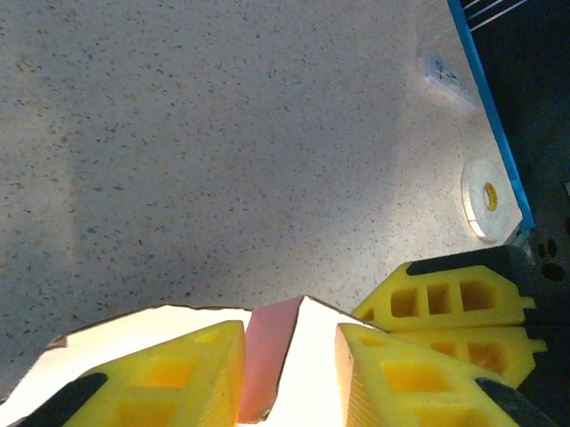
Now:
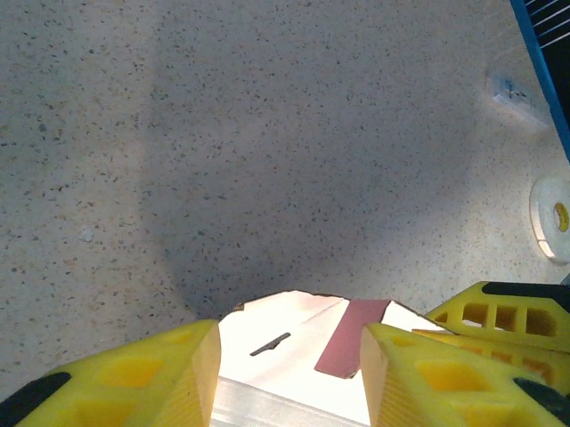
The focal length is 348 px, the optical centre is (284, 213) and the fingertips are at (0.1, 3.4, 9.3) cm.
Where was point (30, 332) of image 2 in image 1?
out of view
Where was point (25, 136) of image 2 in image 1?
out of view
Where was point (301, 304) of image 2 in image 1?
[176, 323]
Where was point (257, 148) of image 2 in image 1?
[162, 130]
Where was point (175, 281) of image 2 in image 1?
[58, 289]
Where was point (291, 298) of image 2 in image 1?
[160, 316]
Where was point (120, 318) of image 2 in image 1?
out of view
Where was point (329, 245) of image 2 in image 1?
[251, 236]
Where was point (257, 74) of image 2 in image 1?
[160, 46]
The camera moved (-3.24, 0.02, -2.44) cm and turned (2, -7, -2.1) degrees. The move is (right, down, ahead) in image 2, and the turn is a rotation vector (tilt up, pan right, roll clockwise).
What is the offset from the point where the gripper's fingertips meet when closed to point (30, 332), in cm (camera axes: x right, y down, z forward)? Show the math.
In image 1: out of view, so can't triangulate
Depth: about 19.5 cm
Right of the camera: about -14.5 cm
Down from the camera: about 6.8 cm
From the fingertips = (right, down, depth) - fingertips = (-14.5, 6.8, 19.5) - (0.1, 3.4, 9.3) = (-14.6, 3.4, 10.2) cm
Would closing now pinch that exact spot? no
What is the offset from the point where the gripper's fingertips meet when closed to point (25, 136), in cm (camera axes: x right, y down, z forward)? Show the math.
In image 1: out of view, so can't triangulate
Depth: about 20.7 cm
Right of the camera: about -15.7 cm
Down from the camera: about -4.6 cm
From the fingertips = (right, down, depth) - fingertips = (-15.7, -4.6, 20.7) - (0.1, 3.4, 9.3) = (-15.8, -8.0, 11.4) cm
Would closing now pinch that exact spot? no
